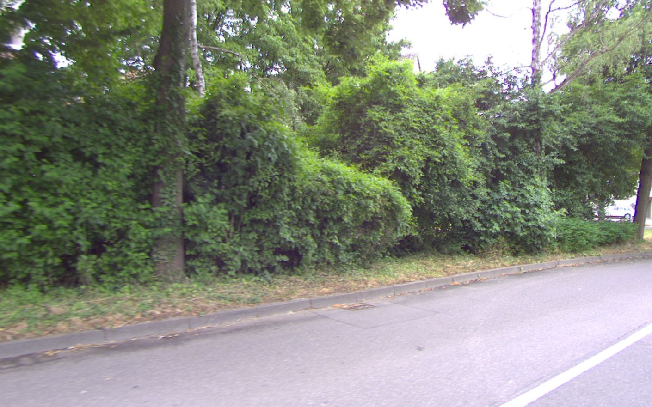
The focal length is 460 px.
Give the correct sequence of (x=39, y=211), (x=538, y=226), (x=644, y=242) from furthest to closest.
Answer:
(x=644, y=242)
(x=538, y=226)
(x=39, y=211)

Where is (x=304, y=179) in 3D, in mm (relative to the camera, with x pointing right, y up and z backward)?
(-368, 396, -7782)

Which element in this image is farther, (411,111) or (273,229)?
(411,111)

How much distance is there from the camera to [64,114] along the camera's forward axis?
218 inches

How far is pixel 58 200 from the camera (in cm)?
552

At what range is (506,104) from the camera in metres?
12.4

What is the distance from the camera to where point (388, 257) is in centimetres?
1068

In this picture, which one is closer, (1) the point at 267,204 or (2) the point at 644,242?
(1) the point at 267,204

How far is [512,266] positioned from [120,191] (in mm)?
9445

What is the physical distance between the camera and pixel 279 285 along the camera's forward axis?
735 centimetres

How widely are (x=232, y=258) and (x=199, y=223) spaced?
3.08 ft

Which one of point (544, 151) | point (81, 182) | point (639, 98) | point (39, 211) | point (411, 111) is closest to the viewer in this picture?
point (39, 211)

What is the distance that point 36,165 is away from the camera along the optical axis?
5339 mm

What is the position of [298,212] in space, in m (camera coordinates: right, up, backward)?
(-0.50, -0.15, -7.95)

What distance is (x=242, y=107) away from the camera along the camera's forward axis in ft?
22.0

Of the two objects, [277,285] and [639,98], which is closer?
[277,285]

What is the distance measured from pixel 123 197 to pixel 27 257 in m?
1.35

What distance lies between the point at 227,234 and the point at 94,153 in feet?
7.75

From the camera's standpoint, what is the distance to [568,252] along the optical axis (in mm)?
14235

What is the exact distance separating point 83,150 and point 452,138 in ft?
25.4

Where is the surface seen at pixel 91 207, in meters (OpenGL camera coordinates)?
(-3.01, -0.04, -5.67)

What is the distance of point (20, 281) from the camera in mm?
5574

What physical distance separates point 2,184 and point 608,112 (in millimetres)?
15695
